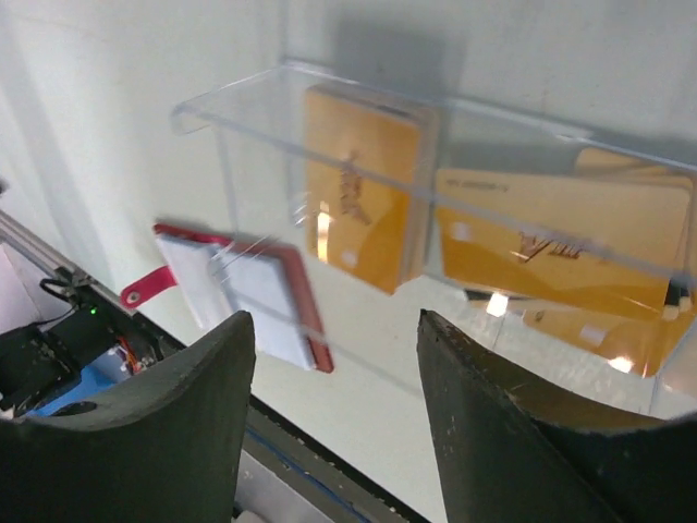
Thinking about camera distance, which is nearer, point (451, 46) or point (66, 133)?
point (451, 46)

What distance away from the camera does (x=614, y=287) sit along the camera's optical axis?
0.175 m

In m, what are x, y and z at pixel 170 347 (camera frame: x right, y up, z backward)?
(-0.202, -0.097, -0.524)

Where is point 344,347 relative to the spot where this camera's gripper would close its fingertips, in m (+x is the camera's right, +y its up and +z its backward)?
(0.001, -0.040, -0.168)

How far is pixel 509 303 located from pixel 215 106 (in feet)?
0.611

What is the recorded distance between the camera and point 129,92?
0.300m

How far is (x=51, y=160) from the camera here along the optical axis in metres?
0.439

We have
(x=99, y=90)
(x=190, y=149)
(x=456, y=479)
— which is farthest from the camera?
(x=99, y=90)

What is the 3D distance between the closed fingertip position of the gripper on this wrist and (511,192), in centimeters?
8.4

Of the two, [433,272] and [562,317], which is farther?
[433,272]

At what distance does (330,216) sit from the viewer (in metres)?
0.221

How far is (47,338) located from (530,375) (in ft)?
1.918

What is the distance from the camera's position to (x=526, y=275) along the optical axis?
19.4 cm

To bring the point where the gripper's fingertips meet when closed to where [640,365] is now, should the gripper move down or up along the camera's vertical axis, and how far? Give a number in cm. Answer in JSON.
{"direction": "down", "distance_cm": 2.4}

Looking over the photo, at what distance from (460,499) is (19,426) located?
8.7 cm

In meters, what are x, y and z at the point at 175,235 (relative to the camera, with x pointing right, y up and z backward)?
(-0.136, 0.020, -0.365)

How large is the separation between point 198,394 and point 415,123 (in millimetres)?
123

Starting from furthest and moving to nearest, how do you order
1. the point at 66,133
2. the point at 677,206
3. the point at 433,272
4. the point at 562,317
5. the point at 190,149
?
the point at 66,133 > the point at 190,149 > the point at 433,272 > the point at 562,317 > the point at 677,206

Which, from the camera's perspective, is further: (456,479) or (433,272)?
(433,272)

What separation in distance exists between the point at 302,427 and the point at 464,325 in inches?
9.79

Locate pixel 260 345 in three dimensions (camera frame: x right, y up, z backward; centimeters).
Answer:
(-7.0, -6.7, -37.2)

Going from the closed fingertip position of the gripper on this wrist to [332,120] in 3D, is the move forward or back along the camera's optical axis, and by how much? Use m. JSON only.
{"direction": "forward", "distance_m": 0.041}

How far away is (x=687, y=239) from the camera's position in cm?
15.3

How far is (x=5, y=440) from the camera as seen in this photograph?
0.041 meters

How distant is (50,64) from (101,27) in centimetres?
9.5

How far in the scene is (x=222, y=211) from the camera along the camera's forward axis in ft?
1.032

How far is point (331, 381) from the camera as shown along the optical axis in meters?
0.354
